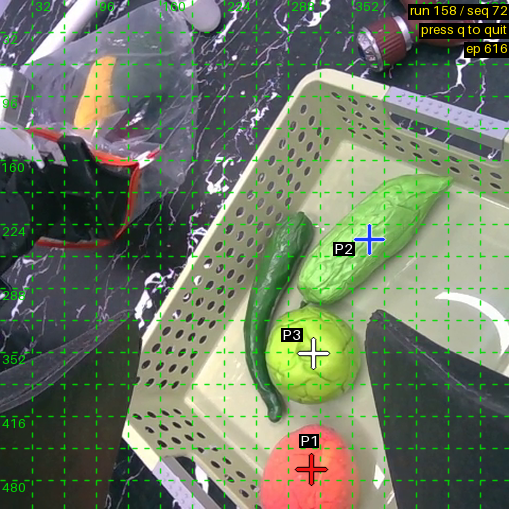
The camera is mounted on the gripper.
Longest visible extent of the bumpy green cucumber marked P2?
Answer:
At its longest, the bumpy green cucumber marked P2 measures roughly 12.7cm.
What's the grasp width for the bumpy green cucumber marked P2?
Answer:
The real width of the bumpy green cucumber marked P2 is roughly 4.4cm.
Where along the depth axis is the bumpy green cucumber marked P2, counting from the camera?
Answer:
Seen from the camera, the bumpy green cucumber marked P2 lies at a depth of 31.9cm.
